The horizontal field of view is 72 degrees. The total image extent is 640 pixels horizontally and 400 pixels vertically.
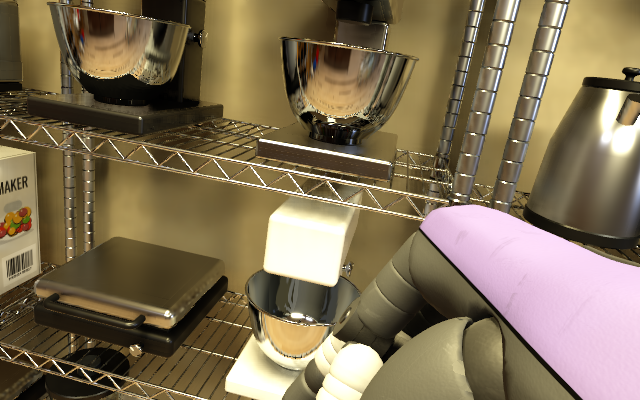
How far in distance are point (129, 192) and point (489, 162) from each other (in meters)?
0.845

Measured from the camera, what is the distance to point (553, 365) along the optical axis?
61 mm

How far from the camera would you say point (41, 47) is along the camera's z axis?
103.6cm

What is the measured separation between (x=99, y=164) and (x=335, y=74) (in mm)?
775

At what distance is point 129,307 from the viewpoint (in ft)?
2.519

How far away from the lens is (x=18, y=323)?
1.280m

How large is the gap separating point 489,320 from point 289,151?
0.530m

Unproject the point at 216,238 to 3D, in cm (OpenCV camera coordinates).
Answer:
(-25.4, 9.4, 108.2)

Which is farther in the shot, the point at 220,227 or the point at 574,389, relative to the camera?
the point at 220,227

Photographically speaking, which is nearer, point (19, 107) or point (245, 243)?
point (19, 107)

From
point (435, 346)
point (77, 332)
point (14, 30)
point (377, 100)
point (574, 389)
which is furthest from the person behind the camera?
point (14, 30)

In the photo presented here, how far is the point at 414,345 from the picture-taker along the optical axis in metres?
0.085

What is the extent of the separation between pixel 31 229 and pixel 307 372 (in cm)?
108.2

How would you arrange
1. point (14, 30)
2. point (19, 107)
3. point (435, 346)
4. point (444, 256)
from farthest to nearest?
1. point (14, 30)
2. point (19, 107)
3. point (444, 256)
4. point (435, 346)

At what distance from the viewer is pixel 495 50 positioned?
1.638 feet

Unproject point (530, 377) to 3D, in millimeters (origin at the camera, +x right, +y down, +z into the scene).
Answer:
(30, 25, 63)

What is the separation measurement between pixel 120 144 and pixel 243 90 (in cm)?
34.3

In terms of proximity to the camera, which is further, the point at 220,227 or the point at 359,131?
the point at 220,227

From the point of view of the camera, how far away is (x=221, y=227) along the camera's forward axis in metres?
1.072

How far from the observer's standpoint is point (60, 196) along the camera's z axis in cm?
113.7

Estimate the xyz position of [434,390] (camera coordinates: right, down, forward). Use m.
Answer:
(0.020, 0.033, 0.076)

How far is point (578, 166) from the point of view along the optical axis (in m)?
0.587

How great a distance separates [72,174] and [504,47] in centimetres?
94.5
